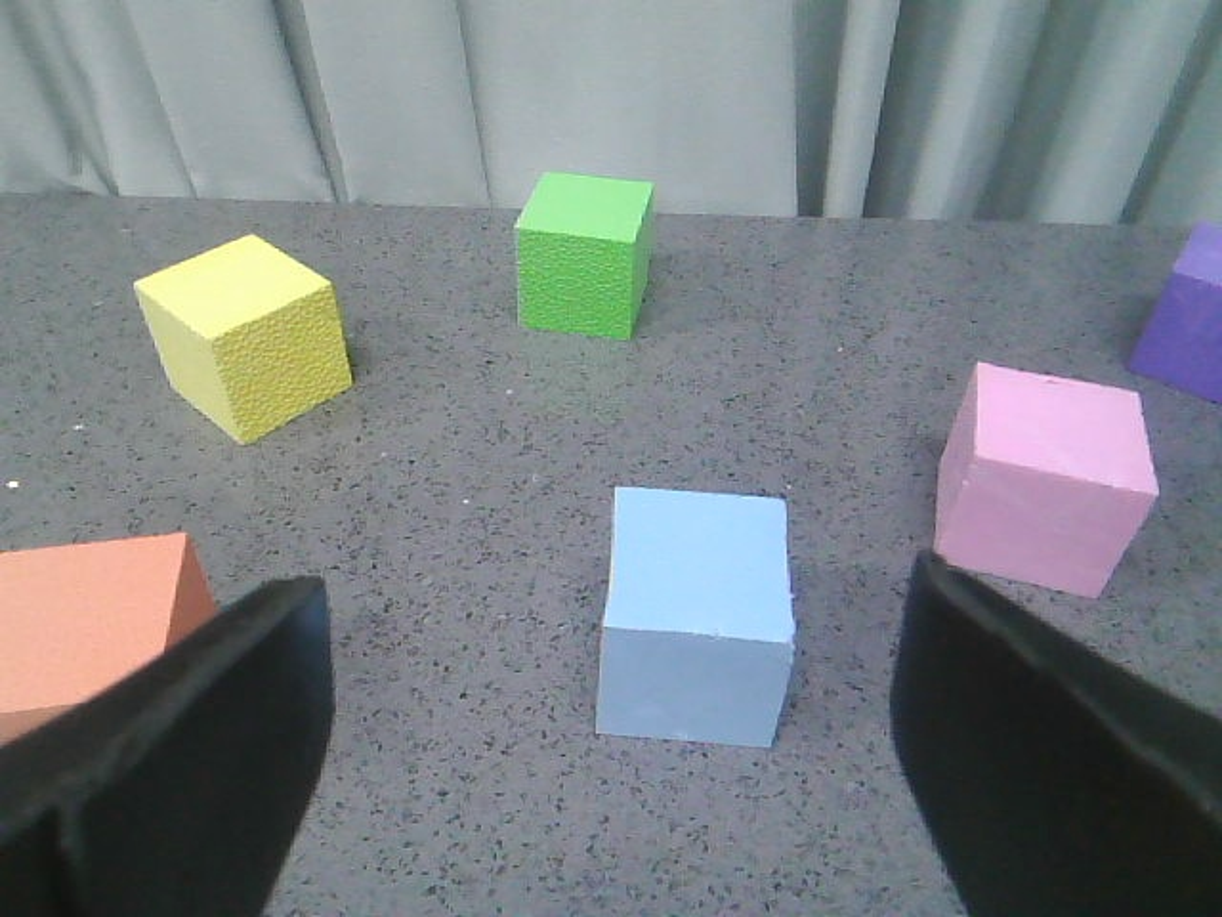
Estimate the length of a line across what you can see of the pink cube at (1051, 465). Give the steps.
Real size ≈ 8.1 cm
Edge pixels: (1025, 580), (1071, 381)
Size in the image = √((1071 - 1025)² + (580 - 381)²) = 204 px
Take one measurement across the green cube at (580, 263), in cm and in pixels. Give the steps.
Real size ≈ 8.3 cm
Edge pixels: (573, 331), (590, 176)
Size in the image = √((590 - 573)² + (331 - 176)²) = 156 px
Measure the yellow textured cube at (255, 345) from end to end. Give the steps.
Real size ≈ 8.4 cm
Edge pixels: (216, 249), (286, 421)
Size in the image = √((286 - 216)² + (421 - 249)²) = 186 px
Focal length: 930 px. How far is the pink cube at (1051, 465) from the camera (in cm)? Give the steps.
Distance = focal length · real size / size in the image = 930 · 8.1 / 204 = 36.9 cm
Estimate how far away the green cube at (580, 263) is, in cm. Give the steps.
Distance = focal length · real size / size in the image = 930 · 8.3 / 156 = 49.5 cm
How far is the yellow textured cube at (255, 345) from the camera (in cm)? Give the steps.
Distance = focal length · real size / size in the image = 930 · 8.4 / 186 = 42.0 cm
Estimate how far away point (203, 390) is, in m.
0.421
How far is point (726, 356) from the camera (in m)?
0.485
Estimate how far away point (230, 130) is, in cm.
56.7
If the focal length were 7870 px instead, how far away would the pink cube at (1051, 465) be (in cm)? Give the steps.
Distance = focal length · real size / size in the image = 7870 · 8.1 / 204 = 312.5 cm
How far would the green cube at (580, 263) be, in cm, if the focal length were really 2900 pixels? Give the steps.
Distance = focal length · real size / size in the image = 2900 · 8.3 / 156 = 154.3 cm
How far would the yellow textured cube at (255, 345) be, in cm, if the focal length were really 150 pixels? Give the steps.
Distance = focal length · real size / size in the image = 150 · 8.4 / 186 = 6.8 cm
